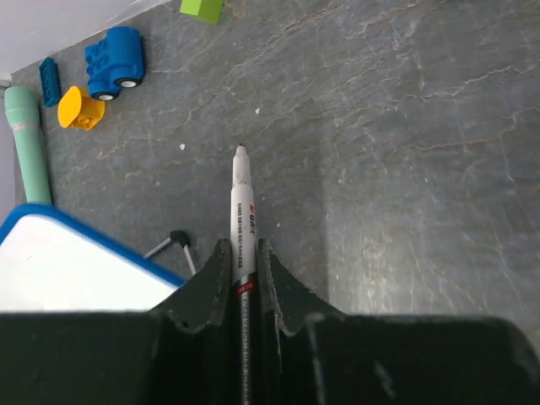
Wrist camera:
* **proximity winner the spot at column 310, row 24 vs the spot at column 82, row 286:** The spot at column 82, row 286.
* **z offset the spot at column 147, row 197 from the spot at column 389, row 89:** 16 centimetres.
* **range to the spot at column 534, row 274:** 20 centimetres.
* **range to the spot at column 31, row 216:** 18 centimetres.
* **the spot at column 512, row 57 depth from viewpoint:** 20 centimetres.
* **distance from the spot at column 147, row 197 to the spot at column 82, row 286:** 20 centimetres.
